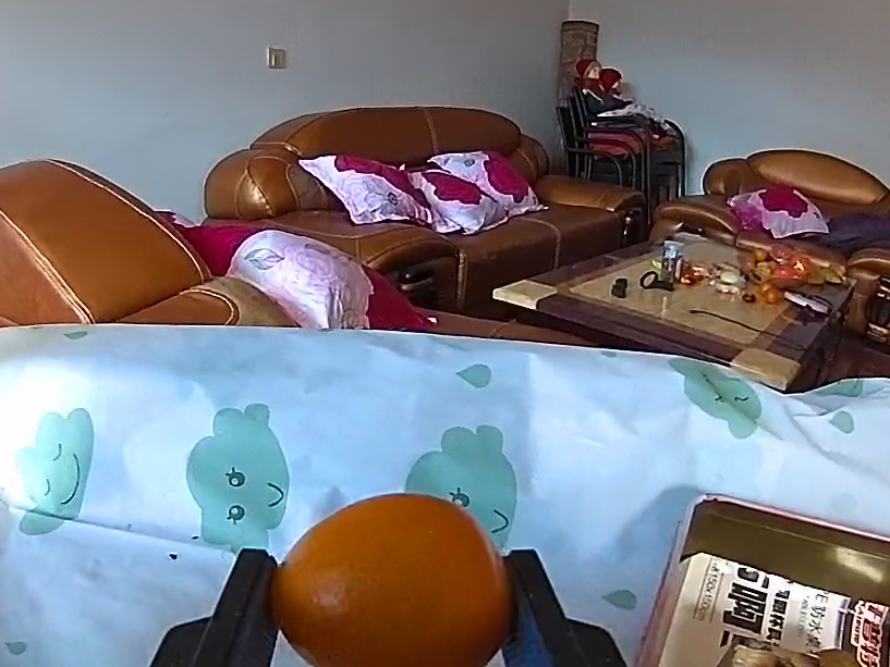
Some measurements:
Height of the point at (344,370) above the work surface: 2 in
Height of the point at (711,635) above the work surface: 0 in
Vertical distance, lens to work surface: 7 in
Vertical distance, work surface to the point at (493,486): 1 in
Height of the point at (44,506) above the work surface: 0 in
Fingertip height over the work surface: 3 in
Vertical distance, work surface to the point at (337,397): 2 in
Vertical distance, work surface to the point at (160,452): 1 in
